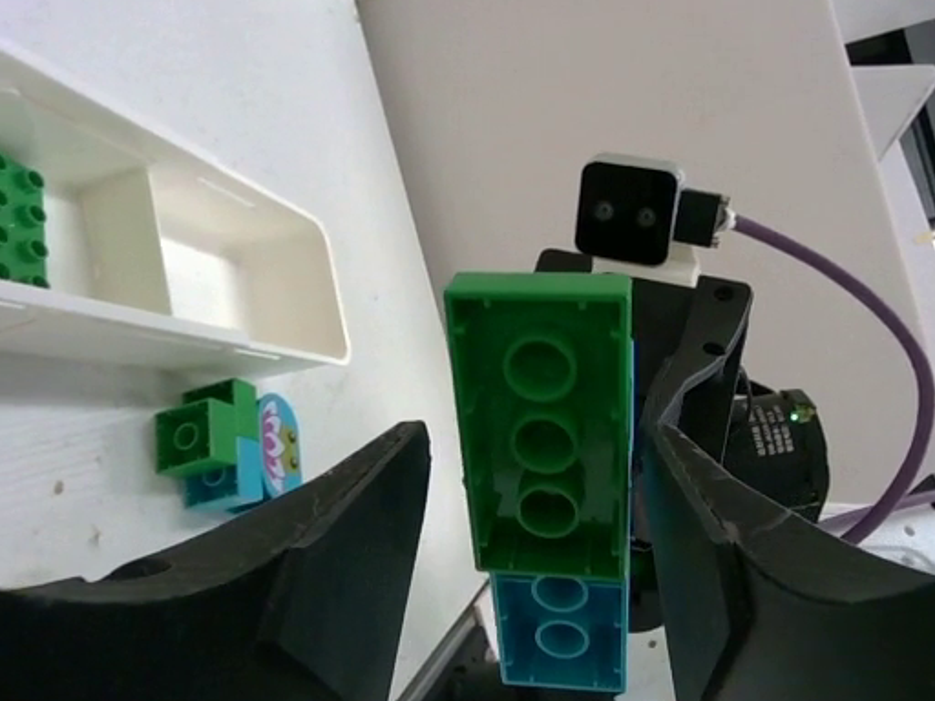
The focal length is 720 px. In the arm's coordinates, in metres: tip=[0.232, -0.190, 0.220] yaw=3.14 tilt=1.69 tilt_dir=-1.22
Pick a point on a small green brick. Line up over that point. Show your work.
Small green brick: at (238, 393)
Where the gripper would land: left of the picture
Offset right in the picture ~ 0.048 m
Offset up in the picture ~ 0.191 m
Picture right, in the arm's axes = (cos(yaw), sin(yaw)) = (cos(3.14), sin(3.14)) = (-1.000, 0.002)
Picture up, in the arm's axes = (-sin(yaw), cos(yaw)) = (-0.002, -1.000)
Move = offset right * picture right + offset up * picture up = 0.048 * (-1.000, 0.002) + 0.191 * (-0.002, -1.000) = (-0.048, -0.191) m
Goal = tip + move = (0.232, -0.190) + (-0.048, -0.191) = (0.184, -0.381) m
Distance to move = sqrt((-0.048)**2 + (-0.191)**2) = 0.197 m
Already lined up (within 0.02 m)? 0.197 >= 0.02, so no
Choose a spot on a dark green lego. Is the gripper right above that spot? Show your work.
Dark green lego: at (15, 212)
Where the gripper would land: left of the picture
Offset right in the picture ~ -0.071 m, ignoring height (the point only appears right of the landing spot because of the viewpoint)
Offset up in the picture ~ 0.154 m
Picture right, in the arm's axes = (cos(yaw), sin(yaw)) = (cos(3.14), sin(3.14)) = (-1.000, 0.002)
Picture up, in the arm's axes = (-sin(yaw), cos(yaw)) = (-0.002, -1.000)
Move = offset right * picture right + offset up * picture up = -0.071 * (-1.000, 0.002) + 0.154 * (-0.002, -1.000) = (0.071, -0.154) m
Goal = tip + move = (0.232, -0.190) + (0.071, -0.154) = (0.303, -0.344) m
Distance to move = sqrt(0.071**2 + (-0.154)**2) = 0.170 m
Lined up (within 0.02 m)? 0.170 >= 0.02, so no
